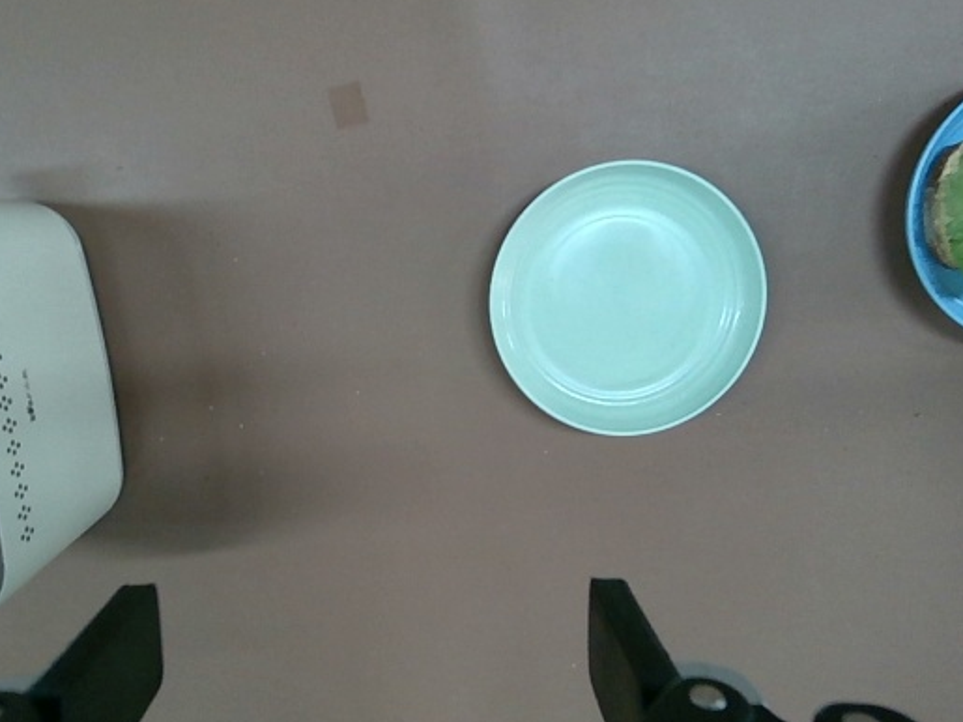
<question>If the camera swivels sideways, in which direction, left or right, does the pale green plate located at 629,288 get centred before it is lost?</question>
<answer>Right</answer>
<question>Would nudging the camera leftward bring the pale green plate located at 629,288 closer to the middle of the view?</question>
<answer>No</answer>
